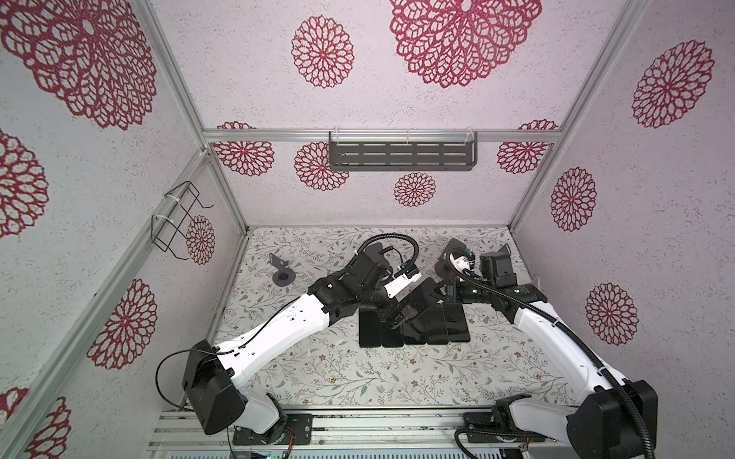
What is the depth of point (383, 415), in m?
0.788
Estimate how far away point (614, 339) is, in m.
0.784
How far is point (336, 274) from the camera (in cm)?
58.8
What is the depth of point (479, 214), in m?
1.255
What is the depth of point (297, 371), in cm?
85.6
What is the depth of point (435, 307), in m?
0.983
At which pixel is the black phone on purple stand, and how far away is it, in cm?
(371, 332), 92.6 cm
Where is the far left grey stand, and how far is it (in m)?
(285, 276), 1.064 m
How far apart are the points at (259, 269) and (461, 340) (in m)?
0.776
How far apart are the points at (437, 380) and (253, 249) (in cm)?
84.5
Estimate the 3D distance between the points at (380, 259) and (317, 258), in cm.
58.5
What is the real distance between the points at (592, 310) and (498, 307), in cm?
49.0
